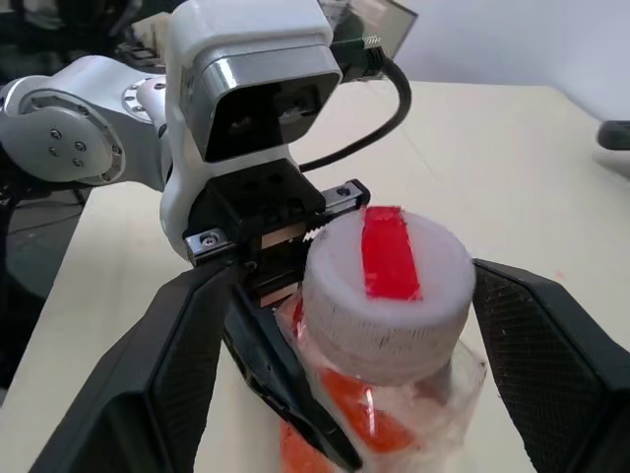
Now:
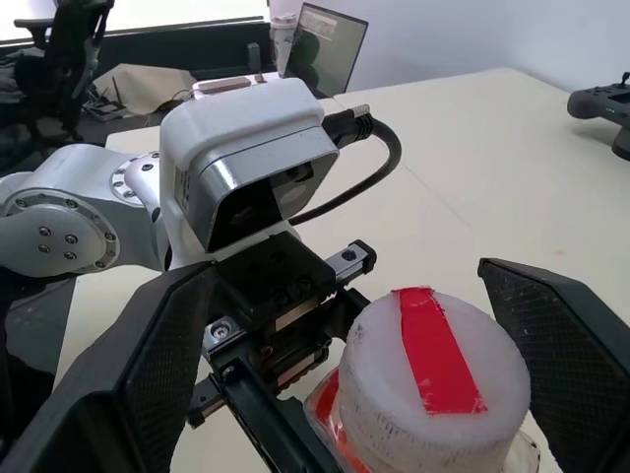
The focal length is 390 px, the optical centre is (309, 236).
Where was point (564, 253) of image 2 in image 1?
[559, 274]
